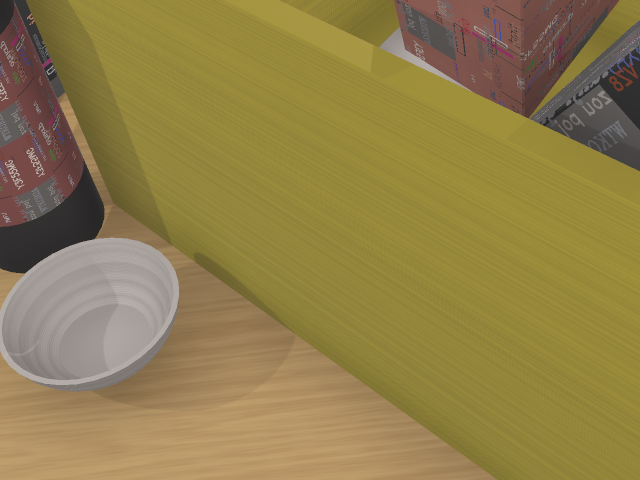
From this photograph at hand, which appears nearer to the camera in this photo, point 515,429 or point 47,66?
point 515,429

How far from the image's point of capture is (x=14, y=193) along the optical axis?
601 mm

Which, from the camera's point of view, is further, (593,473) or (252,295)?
(252,295)

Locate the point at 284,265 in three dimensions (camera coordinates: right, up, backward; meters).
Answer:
(-0.017, -0.012, -0.533)

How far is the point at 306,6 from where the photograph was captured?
701 mm

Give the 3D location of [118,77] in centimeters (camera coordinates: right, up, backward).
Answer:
(-9.8, 7.9, -53.9)

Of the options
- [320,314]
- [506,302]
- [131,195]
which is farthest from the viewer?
[131,195]

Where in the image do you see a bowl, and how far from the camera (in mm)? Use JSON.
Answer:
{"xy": [89, 314], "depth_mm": 611}

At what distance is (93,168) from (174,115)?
0.198 meters

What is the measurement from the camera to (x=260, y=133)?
1.512 ft

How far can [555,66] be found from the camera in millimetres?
453

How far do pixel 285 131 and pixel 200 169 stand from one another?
10.3 cm

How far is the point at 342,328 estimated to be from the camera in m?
0.529

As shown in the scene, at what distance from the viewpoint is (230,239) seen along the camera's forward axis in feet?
1.854

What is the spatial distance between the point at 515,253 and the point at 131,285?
0.292 m

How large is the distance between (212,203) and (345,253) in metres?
0.105

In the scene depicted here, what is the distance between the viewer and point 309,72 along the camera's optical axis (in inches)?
15.71

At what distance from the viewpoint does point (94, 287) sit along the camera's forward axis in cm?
61.4
